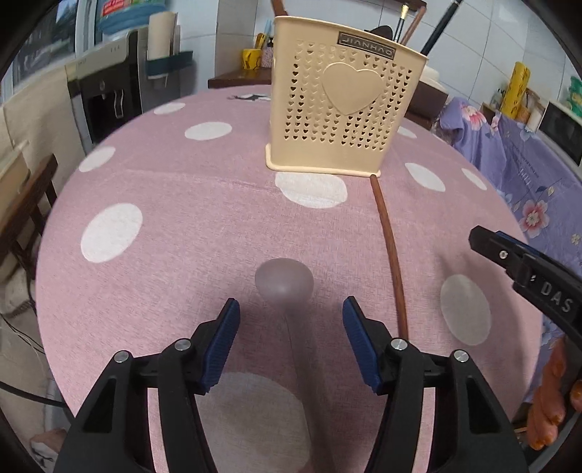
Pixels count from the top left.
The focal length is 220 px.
<question>Estimate the distance that separates the brown chopstick at (391, 247) and the translucent spoon at (284, 282). (Unit: cm)</question>
<answer>about 9.1 centimetres</answer>
<question>Estimate the camera's range to pixel (319, 306). (Unit: cm)</question>
<answer>about 13.3 centimetres</answer>
<question>Find which of pixel (373, 246) and the translucent spoon at (284, 282) lies farther from the camera.</question>
<answer>pixel (373, 246)</answer>
<question>Quick one: depth of the brown chopstick at (391, 247) (cm)?</question>
<answer>about 16.8 centimetres</answer>
<question>Given pixel (142, 145) and the pink dotted tablecloth at (182, 225), return the one farther from the camera.</question>
<answer>pixel (142, 145)</answer>
<question>I'd like the distance from the camera to pixel (331, 183). (Unit: cm)</question>
<answer>about 21.4 centimetres</answer>
<question>What is the Euclidean distance between the cream perforated utensil holder at (342, 105) and the pink dotted tablecloth at (182, 225) (cm)?</question>
<answer>about 16.9 centimetres</answer>
